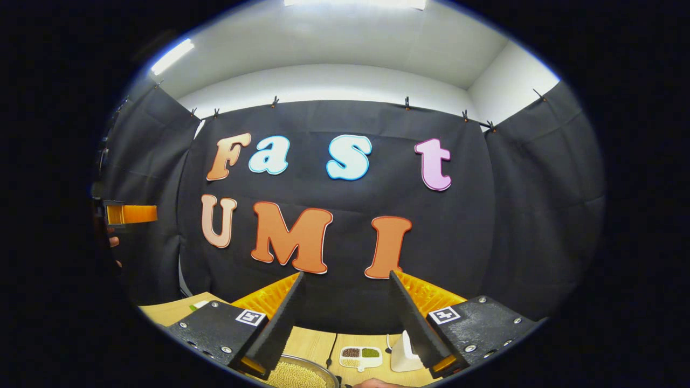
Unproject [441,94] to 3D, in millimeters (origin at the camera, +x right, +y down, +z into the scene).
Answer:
(896, -1092, 1165)

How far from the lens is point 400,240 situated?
1.893 ft

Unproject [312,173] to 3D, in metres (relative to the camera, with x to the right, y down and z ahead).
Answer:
(-0.128, -0.100, 0.644)

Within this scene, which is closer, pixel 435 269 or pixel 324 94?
pixel 435 269

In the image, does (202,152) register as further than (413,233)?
Yes

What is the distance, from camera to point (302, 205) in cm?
62.1

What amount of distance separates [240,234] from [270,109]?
74.3 centimetres

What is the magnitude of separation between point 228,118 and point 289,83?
0.763 meters

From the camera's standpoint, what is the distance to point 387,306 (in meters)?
0.561

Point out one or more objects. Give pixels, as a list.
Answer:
- pot (302,373)

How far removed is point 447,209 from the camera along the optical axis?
0.575 metres

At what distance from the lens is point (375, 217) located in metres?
0.597

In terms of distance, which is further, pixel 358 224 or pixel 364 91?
pixel 364 91

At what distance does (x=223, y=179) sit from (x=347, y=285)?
0.777m

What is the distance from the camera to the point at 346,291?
22.71 inches

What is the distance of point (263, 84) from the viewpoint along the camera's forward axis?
1192 millimetres

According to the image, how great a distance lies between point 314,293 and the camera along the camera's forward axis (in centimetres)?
58.5

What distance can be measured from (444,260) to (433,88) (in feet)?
5.398
